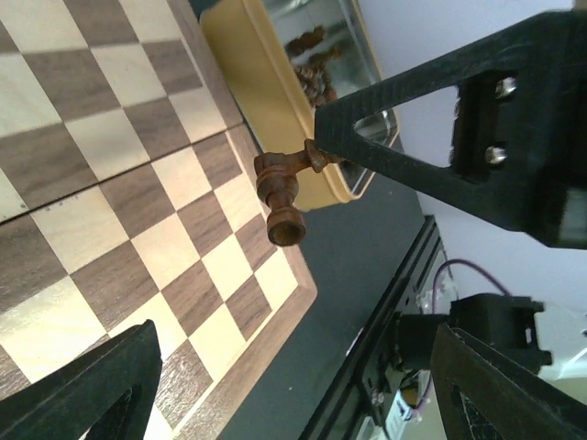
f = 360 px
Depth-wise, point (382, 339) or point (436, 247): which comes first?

point (382, 339)

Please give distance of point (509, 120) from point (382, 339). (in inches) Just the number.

12.9

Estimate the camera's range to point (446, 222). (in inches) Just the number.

26.1

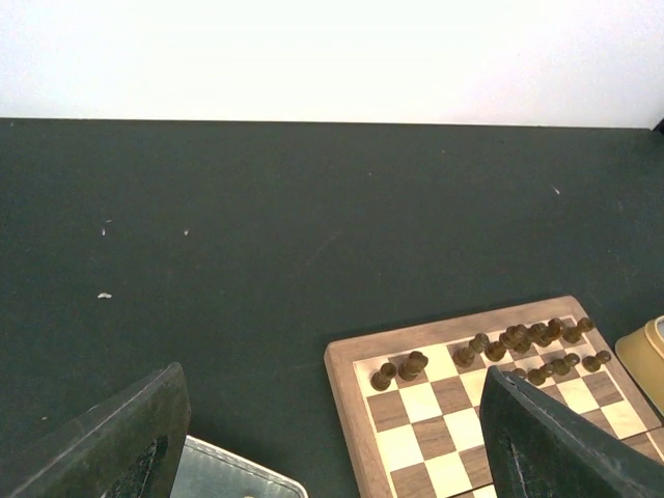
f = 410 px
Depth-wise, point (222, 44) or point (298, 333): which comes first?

point (298, 333)

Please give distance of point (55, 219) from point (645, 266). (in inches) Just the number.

28.4

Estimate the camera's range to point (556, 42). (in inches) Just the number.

23.5

